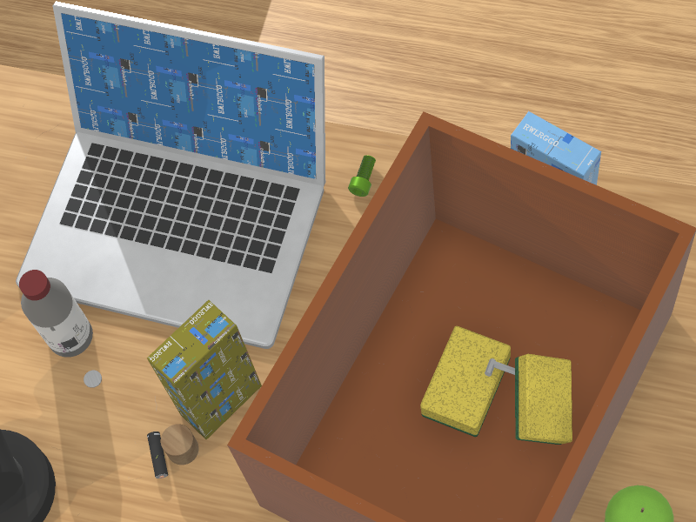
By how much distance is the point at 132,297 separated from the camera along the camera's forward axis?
1.699m

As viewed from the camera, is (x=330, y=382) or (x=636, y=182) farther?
(x=636, y=182)

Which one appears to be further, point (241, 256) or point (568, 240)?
point (241, 256)

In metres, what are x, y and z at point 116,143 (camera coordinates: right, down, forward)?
(-0.278, -0.140, 1.785)

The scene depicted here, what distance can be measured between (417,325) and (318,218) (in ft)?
0.587

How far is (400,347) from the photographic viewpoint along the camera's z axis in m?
1.656

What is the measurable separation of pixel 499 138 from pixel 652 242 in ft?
3.498

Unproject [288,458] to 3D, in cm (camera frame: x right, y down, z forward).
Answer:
(-6.3, 20.8, 157.0)

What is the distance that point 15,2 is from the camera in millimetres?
2746

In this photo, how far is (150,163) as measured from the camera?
176.8 cm

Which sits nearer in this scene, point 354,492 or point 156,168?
point 354,492

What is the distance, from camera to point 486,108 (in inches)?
101.10

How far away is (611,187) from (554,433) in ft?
1.058

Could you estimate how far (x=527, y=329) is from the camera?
5.418ft

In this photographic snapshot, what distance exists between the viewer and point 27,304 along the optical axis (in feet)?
5.191

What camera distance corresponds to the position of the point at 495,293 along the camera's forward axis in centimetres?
167.2

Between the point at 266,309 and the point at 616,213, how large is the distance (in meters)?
0.423
